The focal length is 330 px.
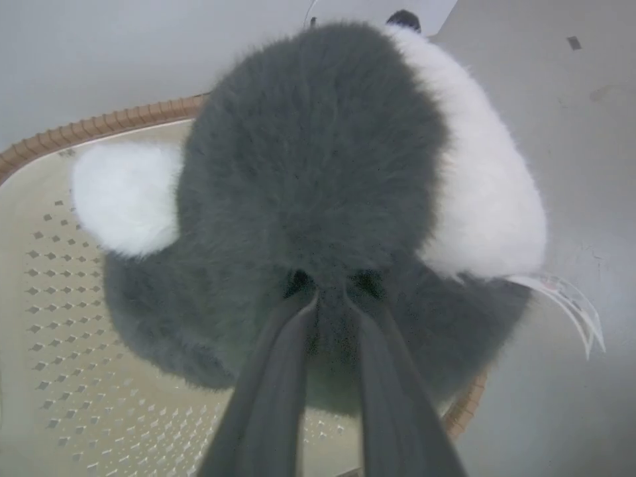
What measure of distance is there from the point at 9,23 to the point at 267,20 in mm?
172

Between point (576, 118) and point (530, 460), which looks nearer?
point (530, 460)

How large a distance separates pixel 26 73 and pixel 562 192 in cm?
54.1

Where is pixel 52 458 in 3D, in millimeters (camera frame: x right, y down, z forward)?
(-165, 137, 203)

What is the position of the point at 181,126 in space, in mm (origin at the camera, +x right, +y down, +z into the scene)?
(-89, -73, 214)

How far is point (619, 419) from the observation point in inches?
13.19

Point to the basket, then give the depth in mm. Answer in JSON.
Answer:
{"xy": [16, 285], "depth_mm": 220}

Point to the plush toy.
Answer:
(315, 152)

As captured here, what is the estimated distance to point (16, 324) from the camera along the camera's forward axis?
21.5cm

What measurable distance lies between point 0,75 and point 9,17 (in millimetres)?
59

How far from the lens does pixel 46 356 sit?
0.228m

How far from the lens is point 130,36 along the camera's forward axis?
0.780ft

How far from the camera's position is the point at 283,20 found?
267mm

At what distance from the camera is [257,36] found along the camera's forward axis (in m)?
0.277

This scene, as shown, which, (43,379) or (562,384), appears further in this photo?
(562,384)

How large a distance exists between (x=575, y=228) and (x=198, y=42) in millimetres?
449

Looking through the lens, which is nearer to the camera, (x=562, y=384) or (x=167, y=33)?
(x=167, y=33)

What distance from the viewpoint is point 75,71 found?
0.254 meters

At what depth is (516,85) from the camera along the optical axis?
0.395 m
